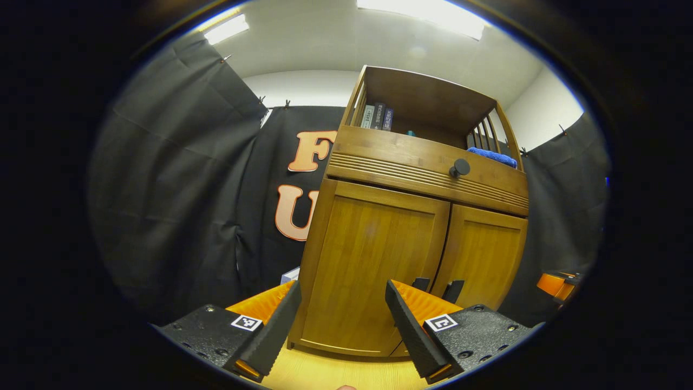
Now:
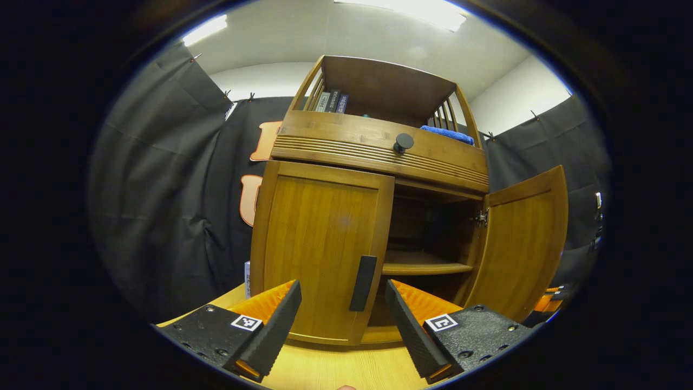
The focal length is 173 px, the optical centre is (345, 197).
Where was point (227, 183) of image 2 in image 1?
[262, 191]
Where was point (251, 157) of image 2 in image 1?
[289, 167]
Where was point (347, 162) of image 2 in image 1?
[405, 185]
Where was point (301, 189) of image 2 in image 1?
[359, 212]
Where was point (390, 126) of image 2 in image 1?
[444, 149]
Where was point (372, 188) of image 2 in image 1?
[429, 213]
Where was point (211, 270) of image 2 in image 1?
[238, 275]
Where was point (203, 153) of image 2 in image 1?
[238, 159]
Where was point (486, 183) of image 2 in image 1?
[527, 207]
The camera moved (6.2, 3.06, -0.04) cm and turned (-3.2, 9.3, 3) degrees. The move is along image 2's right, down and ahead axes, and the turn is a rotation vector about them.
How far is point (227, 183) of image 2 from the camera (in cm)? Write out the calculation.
Match in image 1: (262, 191)
Lens distortion: too large to triangulate
Estimated depth ~ 82.1 cm
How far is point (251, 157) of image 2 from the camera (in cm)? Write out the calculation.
Match in image 1: (289, 167)
Lens distortion: too large to triangulate
Estimated depth ~ 86.0 cm
